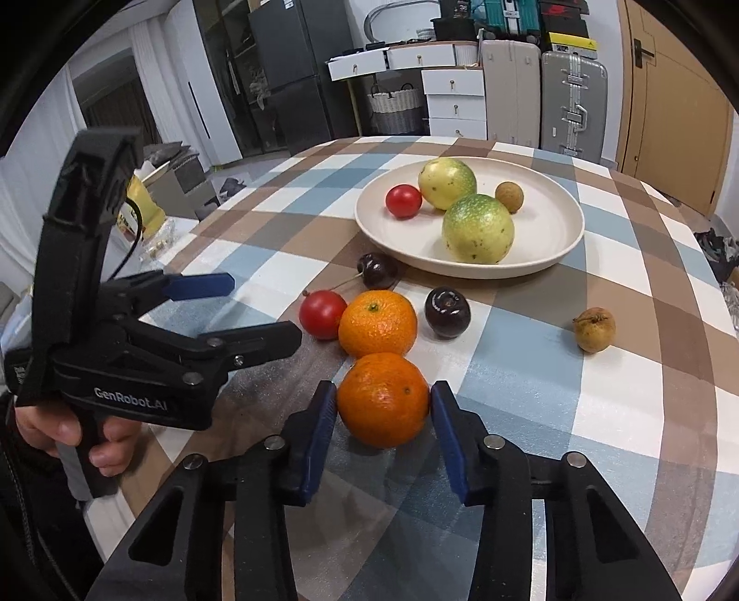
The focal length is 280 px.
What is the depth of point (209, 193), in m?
1.45
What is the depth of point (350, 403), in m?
0.11
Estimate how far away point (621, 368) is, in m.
0.12
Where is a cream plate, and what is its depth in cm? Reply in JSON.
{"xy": [550, 222], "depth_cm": 21.1}
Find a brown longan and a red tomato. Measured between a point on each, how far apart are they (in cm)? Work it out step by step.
Brown longan: at (595, 328), depth: about 12.2 cm
Red tomato: at (322, 315), depth: about 15.6 cm
Gap across the image: about 14.8 cm
Depth gap = 15.6 - 12.2 = 3.4 cm
Straight-line distance = sqrt(gap across the image^2 + depth gap^2) = sqrt(14.8^2 + 3.4^2) = 15.2 cm
